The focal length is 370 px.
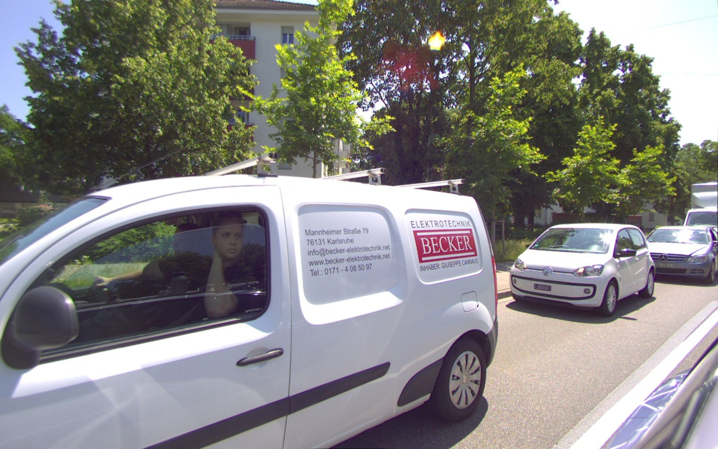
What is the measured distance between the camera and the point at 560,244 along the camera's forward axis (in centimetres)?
794

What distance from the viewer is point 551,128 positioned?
23.7 metres

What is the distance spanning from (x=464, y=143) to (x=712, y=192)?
11710 mm

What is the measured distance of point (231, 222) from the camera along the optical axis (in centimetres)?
209

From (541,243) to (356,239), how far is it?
244 inches

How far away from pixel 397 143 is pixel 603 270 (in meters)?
11.3

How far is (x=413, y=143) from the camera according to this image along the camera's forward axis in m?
16.3

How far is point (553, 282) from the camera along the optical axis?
6.21m

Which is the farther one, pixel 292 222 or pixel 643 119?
pixel 643 119

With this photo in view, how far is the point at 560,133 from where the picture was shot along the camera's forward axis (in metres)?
26.8

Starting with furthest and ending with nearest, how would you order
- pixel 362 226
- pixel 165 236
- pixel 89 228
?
pixel 362 226
pixel 165 236
pixel 89 228

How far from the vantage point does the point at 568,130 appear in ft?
77.3

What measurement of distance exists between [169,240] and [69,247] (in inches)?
13.6

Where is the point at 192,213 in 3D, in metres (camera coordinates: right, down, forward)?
(-0.74, -0.03, 1.70)

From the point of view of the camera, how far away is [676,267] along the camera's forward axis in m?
9.38

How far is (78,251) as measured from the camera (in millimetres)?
1584

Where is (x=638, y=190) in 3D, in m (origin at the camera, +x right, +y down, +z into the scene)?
(17.82, -1.79, 23.28)

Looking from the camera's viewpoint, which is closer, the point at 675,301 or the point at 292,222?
the point at 292,222

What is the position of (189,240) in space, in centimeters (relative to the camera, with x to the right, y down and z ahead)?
(-75, 9, 170)

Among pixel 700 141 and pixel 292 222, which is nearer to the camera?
pixel 292 222

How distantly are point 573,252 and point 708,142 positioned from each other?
60.7 m

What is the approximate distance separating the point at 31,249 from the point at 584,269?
6849mm

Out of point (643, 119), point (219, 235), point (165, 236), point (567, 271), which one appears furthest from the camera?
point (643, 119)
